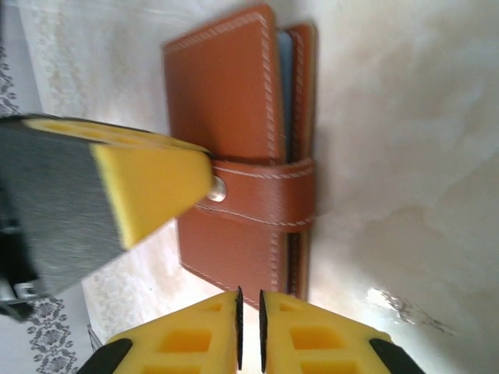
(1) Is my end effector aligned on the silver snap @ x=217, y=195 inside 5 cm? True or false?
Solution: true
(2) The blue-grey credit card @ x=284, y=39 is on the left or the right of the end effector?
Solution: Right, judging by the image.
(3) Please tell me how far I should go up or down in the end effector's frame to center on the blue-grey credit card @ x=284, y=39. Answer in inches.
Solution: The gripper should go 2.9 in up.
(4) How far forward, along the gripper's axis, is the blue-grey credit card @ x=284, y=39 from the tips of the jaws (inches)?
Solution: It's 1.4 in.
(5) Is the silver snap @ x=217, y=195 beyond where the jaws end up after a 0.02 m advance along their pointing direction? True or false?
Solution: true
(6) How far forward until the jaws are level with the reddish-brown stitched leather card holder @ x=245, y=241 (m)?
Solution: Approx. 0.027 m.
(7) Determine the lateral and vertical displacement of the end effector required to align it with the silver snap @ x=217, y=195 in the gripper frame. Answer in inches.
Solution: Go 0.5 in left and 0.8 in up.
